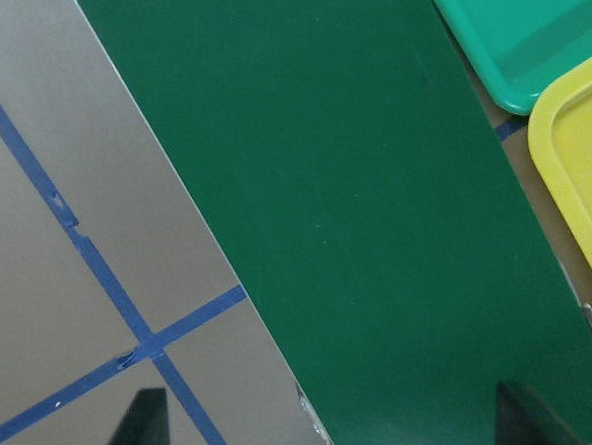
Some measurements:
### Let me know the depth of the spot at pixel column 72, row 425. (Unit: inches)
Around 13.5 in.

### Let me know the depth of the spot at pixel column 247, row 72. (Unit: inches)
Around 10.0 in.

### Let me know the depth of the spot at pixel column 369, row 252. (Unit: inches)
Around 10.7 in.

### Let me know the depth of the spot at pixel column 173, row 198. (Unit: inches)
Around 12.9 in.

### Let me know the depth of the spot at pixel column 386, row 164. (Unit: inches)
Around 10.5 in.

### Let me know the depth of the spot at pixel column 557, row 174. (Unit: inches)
Around 12.6 in.

